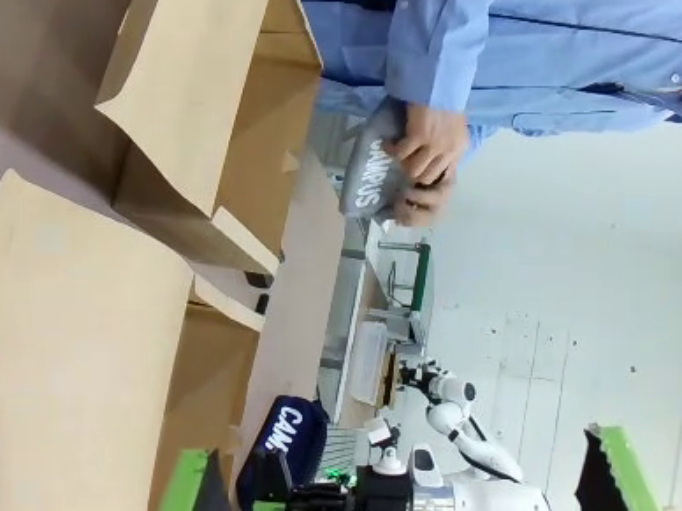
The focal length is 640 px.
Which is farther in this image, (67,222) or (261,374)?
(261,374)

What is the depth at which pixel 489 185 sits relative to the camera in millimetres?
3527

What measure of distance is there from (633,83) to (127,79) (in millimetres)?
664

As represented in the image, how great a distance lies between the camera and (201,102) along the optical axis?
40.8 cm

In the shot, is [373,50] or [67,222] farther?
[373,50]

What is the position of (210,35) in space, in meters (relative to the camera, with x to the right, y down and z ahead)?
(-0.086, -0.144, 0.395)

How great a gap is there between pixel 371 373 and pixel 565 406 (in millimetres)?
1593

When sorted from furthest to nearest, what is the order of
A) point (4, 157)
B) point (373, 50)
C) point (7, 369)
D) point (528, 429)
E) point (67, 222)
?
point (528, 429) → point (373, 50) → point (4, 157) → point (67, 222) → point (7, 369)

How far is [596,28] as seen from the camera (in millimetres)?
691

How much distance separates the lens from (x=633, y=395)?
3.408 m

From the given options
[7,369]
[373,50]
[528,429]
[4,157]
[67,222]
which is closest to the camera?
[7,369]

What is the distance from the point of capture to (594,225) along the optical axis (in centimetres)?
362.7

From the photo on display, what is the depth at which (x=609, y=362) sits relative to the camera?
11.374ft

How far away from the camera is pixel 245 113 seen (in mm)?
653

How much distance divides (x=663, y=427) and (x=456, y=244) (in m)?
1.671

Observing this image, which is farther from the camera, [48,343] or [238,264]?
[238,264]

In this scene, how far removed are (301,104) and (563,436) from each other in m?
3.262

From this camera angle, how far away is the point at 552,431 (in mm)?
3402

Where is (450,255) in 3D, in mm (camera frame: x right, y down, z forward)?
(641, -2, 3690)

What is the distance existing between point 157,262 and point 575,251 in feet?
11.702

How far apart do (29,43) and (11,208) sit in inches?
5.98

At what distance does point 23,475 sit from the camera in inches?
10.60

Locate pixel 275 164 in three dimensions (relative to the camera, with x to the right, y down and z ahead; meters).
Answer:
(-0.067, -0.093, 0.641)
